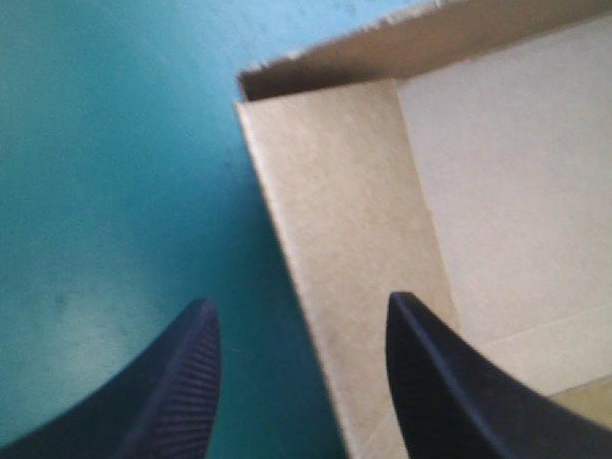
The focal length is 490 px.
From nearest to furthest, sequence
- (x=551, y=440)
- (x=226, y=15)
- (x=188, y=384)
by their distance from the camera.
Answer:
(x=551, y=440), (x=188, y=384), (x=226, y=15)

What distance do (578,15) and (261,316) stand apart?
219mm

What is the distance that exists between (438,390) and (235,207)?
19.1 cm

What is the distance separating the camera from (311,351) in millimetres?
271

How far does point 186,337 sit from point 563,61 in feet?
0.82

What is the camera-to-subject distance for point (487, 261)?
268 millimetres

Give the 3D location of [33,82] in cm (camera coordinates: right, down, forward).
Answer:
(-14.0, -7.6, 25.2)

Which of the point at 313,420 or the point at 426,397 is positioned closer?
the point at 426,397

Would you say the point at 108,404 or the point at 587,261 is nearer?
the point at 108,404

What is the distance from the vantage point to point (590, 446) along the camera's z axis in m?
0.06

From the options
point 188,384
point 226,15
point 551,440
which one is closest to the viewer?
point 551,440

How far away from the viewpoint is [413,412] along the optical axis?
100mm

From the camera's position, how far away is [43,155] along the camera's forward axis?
0.26m

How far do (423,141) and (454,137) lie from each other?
1.6 cm

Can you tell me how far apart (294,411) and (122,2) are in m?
0.23

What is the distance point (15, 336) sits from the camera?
0.27 meters

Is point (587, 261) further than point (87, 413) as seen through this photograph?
Yes

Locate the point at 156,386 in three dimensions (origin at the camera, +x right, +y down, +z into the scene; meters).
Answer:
(-0.024, 0.025, 0.080)

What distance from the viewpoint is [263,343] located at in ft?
0.89

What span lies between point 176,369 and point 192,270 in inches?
7.24

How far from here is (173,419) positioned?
82 mm

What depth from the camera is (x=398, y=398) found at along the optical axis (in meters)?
0.11

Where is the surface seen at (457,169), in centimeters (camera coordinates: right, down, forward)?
(8.0, -3.2, 26.3)
